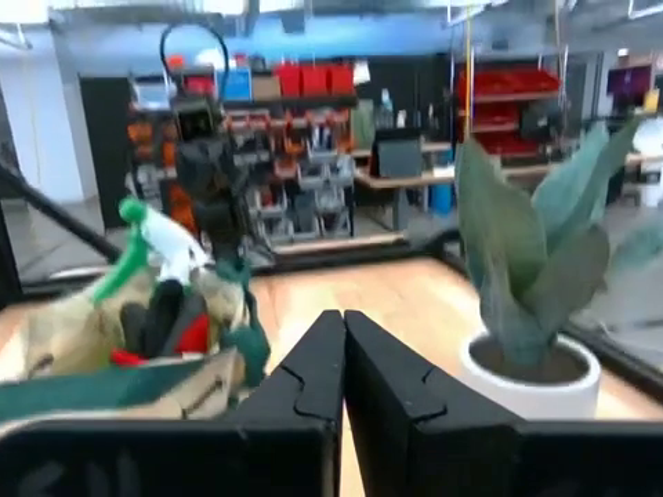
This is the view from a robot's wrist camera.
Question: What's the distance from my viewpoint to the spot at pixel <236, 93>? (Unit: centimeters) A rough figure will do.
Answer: 213 centimeters

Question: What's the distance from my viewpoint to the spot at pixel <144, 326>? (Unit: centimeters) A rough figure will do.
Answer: 30 centimeters

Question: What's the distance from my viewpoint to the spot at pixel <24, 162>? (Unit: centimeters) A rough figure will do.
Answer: 458 centimeters

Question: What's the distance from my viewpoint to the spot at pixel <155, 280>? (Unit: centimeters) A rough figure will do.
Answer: 33 centimeters

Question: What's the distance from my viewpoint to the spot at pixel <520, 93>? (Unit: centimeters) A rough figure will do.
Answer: 465 centimeters

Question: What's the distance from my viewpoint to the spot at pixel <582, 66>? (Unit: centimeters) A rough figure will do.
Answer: 507 centimeters

